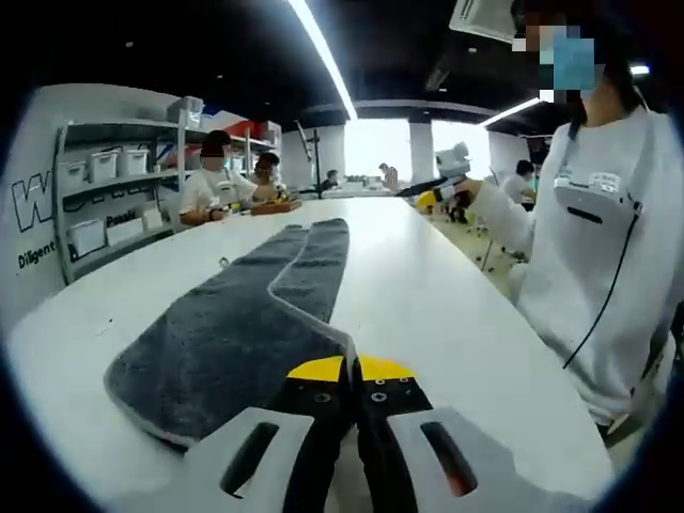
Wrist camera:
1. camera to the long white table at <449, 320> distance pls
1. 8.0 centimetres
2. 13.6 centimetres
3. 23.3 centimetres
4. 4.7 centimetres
3
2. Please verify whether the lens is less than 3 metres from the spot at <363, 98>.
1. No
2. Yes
1
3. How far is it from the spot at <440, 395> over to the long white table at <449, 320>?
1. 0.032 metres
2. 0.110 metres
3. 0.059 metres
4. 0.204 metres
2
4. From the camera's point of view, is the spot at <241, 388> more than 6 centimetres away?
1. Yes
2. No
1
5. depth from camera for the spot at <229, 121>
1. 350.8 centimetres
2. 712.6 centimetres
1
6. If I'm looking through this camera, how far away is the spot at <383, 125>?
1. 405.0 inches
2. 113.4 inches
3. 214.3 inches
3
